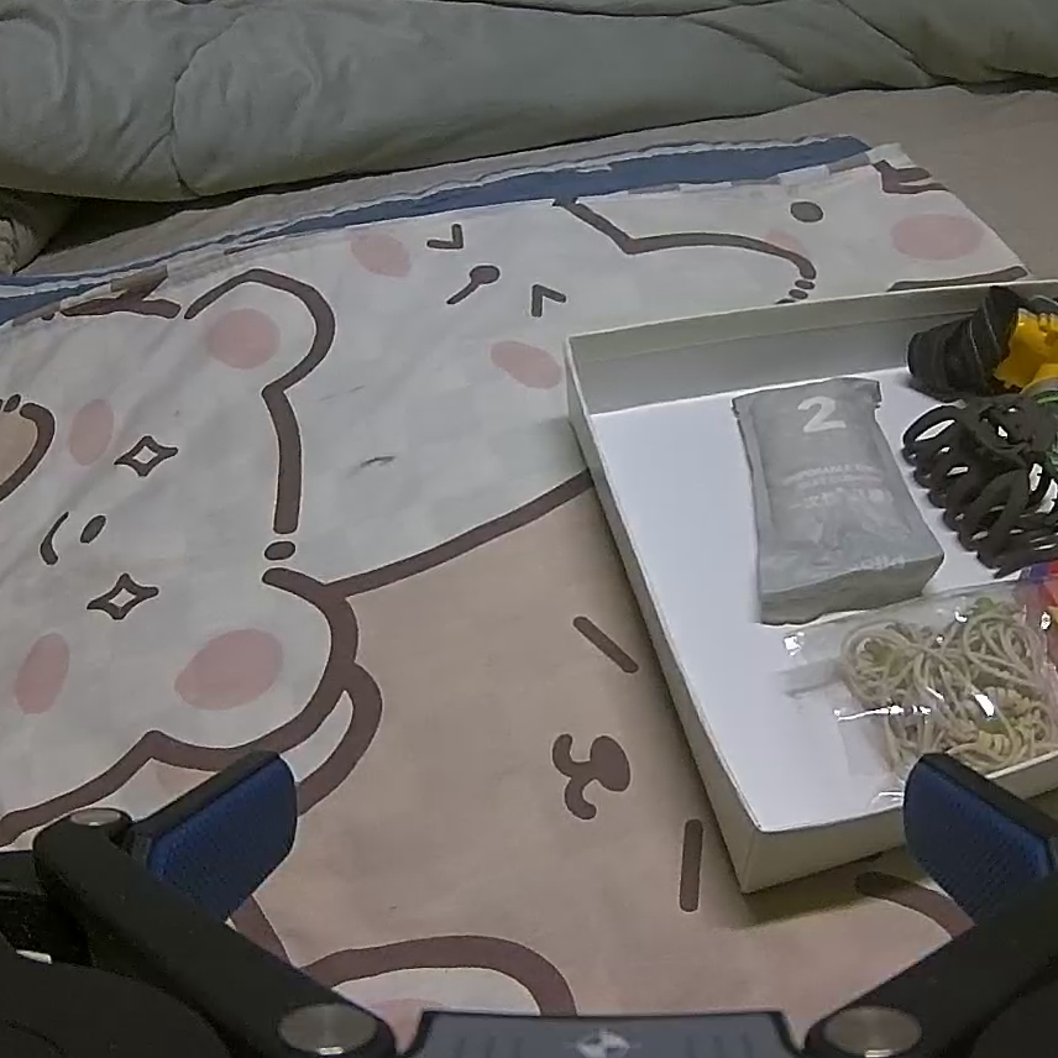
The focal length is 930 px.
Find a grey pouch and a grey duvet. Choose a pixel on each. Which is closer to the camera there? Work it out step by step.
Grey pouch: at (846, 539), depth: about 38.8 cm
Grey duvet: at (158, 31), depth: about 63.3 cm
Compare the depths: 38.8 < 63.3
Answer: grey pouch
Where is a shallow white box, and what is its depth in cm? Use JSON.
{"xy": [653, 394], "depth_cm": 48.3}
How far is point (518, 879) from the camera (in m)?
0.309
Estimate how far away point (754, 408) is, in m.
0.466
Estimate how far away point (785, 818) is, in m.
0.326
